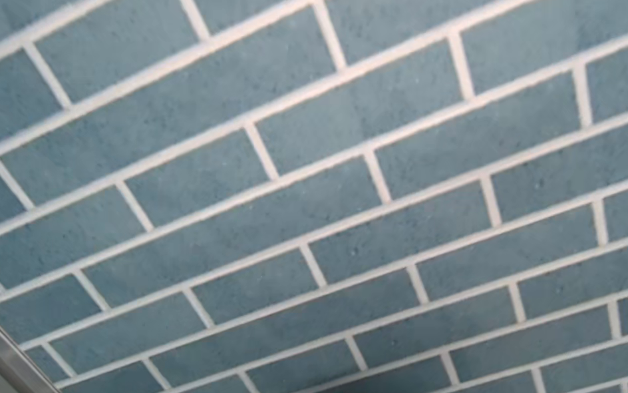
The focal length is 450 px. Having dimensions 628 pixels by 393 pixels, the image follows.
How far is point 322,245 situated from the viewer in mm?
304

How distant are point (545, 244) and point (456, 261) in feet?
0.20

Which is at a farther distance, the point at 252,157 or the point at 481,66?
the point at 252,157

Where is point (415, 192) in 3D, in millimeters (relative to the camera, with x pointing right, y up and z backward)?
(66, 1, -282)

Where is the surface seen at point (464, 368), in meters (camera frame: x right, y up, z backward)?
(0.120, -0.128, -0.338)

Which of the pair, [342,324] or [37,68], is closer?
[37,68]

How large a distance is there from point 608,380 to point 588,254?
12.0cm

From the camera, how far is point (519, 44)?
0.24 metres

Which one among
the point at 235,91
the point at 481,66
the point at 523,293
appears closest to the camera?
the point at 481,66

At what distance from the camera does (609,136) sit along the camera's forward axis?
0.25 m

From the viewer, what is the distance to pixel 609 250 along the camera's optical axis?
0.933ft

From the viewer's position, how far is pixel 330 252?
306 millimetres

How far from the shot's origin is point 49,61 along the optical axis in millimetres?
271

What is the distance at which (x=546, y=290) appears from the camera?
30.2 centimetres

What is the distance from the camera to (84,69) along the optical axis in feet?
0.89

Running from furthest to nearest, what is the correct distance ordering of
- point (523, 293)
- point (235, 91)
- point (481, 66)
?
point (523, 293), point (235, 91), point (481, 66)

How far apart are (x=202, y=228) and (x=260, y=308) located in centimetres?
7.1

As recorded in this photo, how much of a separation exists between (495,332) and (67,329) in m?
0.32

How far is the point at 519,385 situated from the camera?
34.1cm

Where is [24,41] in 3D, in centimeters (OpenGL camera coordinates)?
(-15.7, 7.9, -26.7)

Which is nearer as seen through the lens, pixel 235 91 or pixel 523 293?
pixel 235 91

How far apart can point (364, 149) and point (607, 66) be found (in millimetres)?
143

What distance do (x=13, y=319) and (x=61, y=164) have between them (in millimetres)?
135
